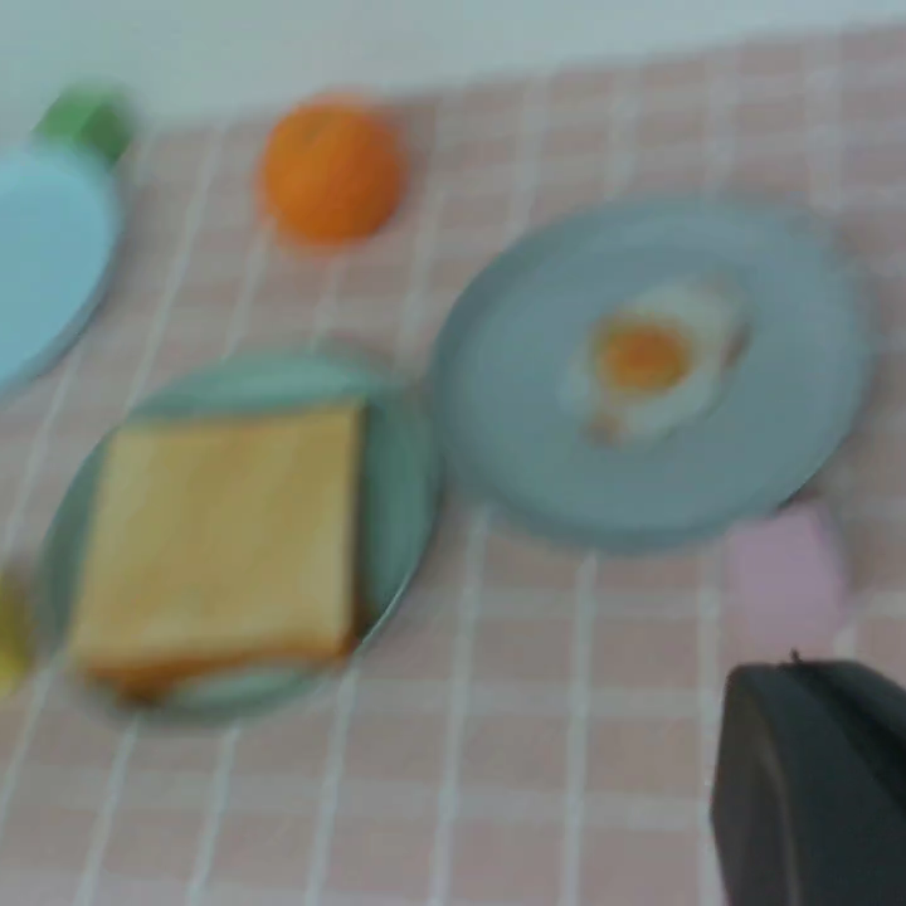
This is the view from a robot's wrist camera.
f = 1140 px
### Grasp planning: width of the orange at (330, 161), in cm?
I'd say 7.5 cm.

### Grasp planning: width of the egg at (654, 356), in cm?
I'd say 8.9 cm.

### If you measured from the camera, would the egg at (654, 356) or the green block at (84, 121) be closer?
The egg, it seems.

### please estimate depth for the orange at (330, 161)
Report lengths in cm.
It's roughly 56.3 cm from the lens.

